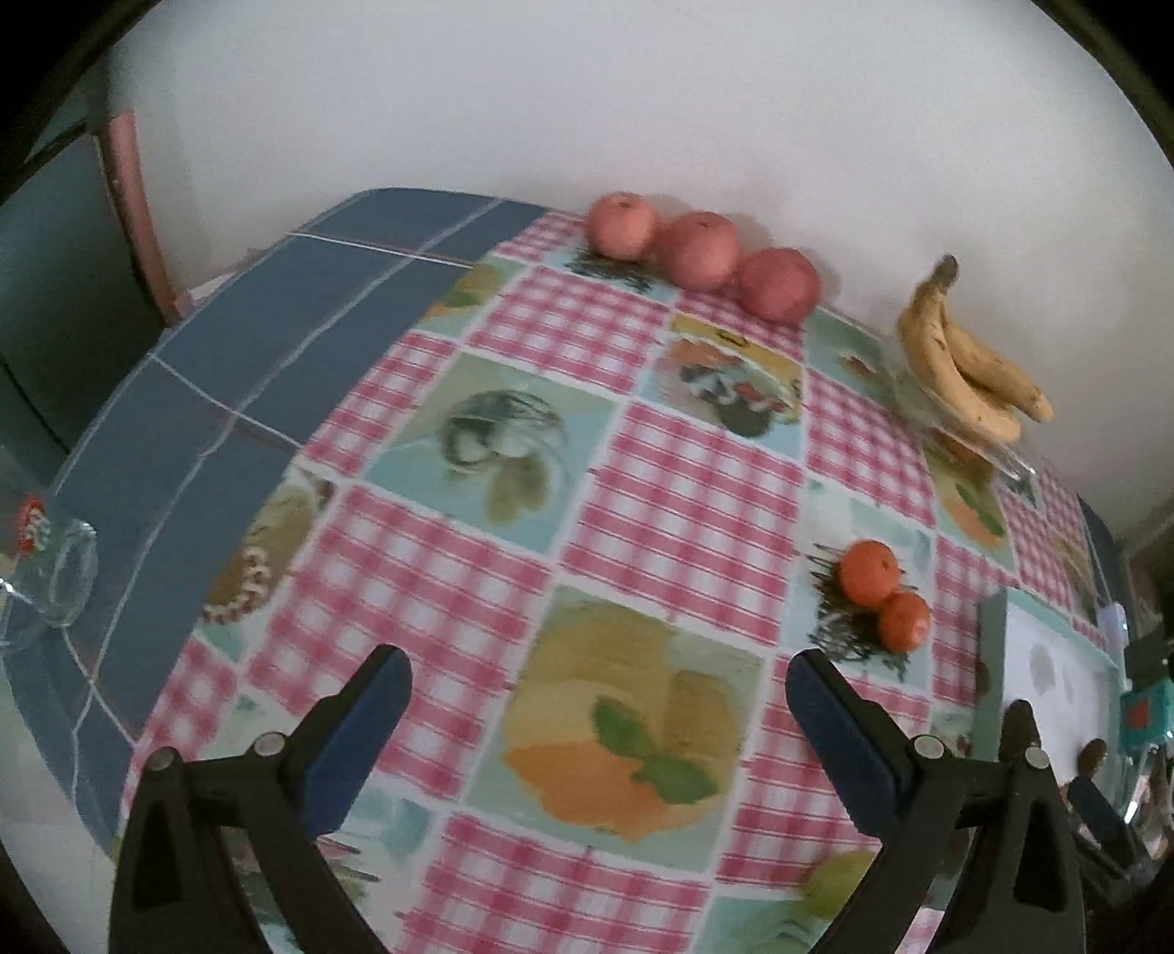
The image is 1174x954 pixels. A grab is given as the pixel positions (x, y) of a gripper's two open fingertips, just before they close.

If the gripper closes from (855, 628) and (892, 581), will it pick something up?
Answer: Yes

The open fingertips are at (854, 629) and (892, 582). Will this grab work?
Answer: Yes

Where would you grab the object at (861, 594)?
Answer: [[835, 545], [914, 655]]

